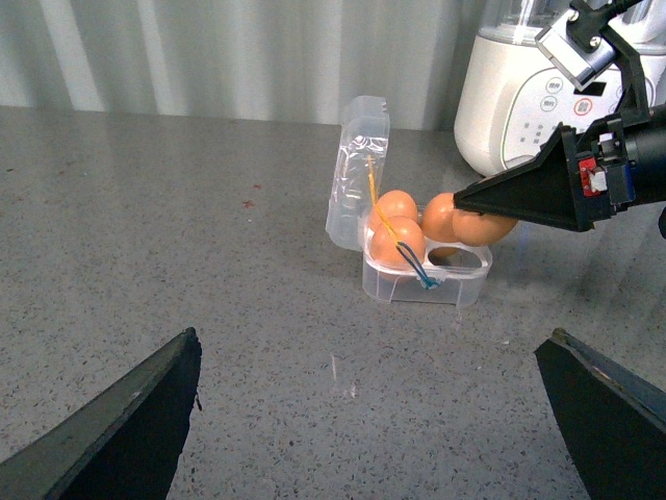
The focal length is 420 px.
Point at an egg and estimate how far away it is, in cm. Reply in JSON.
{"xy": [477, 229], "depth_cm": 29.8}
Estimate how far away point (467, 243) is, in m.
0.312
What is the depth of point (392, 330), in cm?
29.9
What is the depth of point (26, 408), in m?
0.232
